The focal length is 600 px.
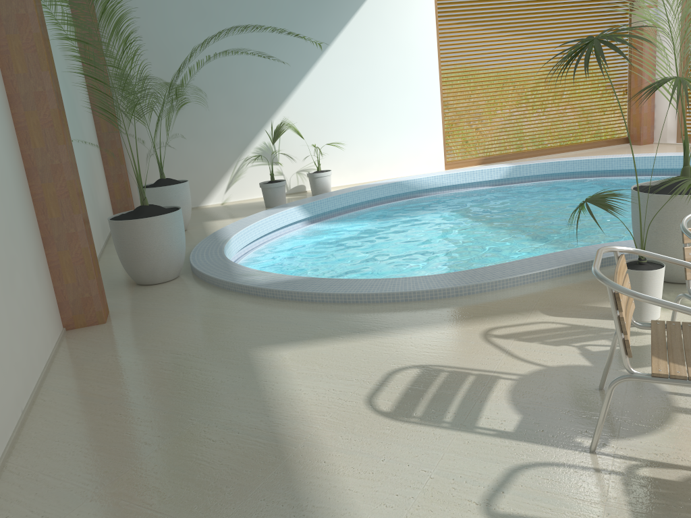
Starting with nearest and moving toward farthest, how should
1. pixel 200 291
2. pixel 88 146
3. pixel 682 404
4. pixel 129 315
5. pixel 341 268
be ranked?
pixel 682 404 < pixel 129 315 < pixel 200 291 < pixel 341 268 < pixel 88 146

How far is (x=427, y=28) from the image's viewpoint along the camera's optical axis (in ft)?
33.5

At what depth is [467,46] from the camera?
1096 cm

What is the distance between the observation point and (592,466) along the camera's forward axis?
2.32 metres

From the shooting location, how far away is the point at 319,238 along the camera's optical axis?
785cm

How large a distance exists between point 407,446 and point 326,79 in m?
8.28

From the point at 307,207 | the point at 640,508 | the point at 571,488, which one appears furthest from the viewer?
the point at 307,207

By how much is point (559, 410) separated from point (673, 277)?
1956mm

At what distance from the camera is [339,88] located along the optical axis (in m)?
10.0

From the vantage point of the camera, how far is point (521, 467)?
7.74ft

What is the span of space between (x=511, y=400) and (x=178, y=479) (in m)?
1.55

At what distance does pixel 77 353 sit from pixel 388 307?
2.16 m

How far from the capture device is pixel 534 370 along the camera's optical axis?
3.12 m

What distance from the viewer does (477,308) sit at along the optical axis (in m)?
4.08

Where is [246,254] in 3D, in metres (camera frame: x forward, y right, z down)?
(7.37, -1.22, -0.05)

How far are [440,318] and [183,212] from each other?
4786 mm

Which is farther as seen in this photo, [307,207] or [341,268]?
[307,207]

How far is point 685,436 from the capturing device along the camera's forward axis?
2.44m

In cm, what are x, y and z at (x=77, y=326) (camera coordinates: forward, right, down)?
(455, -204, 52)

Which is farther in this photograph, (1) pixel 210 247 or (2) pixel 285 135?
(2) pixel 285 135

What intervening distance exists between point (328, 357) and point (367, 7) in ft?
25.9

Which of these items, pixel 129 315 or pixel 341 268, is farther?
pixel 341 268

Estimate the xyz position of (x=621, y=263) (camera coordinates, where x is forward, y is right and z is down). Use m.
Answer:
(2.56, 1.18, 0.02)
